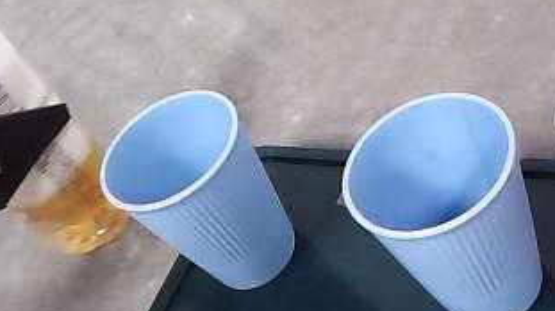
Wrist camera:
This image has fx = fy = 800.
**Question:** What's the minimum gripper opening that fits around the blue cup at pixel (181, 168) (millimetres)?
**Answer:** 71 millimetres.

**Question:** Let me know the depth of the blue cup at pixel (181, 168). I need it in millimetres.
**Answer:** 476 millimetres.

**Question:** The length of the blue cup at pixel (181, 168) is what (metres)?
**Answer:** 0.119 metres.

